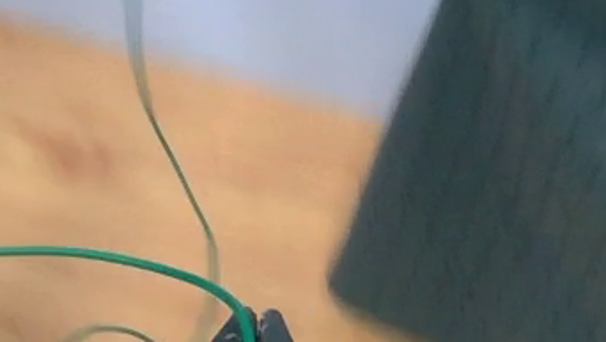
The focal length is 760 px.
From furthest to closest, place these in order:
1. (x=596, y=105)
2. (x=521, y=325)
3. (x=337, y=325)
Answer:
(x=337, y=325)
(x=521, y=325)
(x=596, y=105)

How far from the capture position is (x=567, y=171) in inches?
14.77

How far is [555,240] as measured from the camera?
436mm

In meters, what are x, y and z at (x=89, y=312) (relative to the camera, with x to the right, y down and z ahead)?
(-0.181, 0.120, 0.634)

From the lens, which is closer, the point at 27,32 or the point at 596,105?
the point at 596,105

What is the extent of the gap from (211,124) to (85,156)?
0.13 metres

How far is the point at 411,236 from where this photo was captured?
0.51 m

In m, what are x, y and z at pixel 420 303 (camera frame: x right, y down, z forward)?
(0.086, 0.098, 0.556)

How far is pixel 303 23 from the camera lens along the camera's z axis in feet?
2.36

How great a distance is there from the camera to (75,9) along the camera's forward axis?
31.74 inches

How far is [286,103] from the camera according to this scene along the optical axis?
78.3 cm

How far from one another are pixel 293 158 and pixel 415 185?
0.913 ft

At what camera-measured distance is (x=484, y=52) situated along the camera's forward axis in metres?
0.39

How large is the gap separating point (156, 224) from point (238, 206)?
0.250 ft

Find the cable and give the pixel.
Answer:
(6, 250)

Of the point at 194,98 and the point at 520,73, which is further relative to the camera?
the point at 194,98

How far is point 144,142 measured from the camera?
74.6 cm

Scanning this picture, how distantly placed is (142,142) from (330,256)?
0.22m
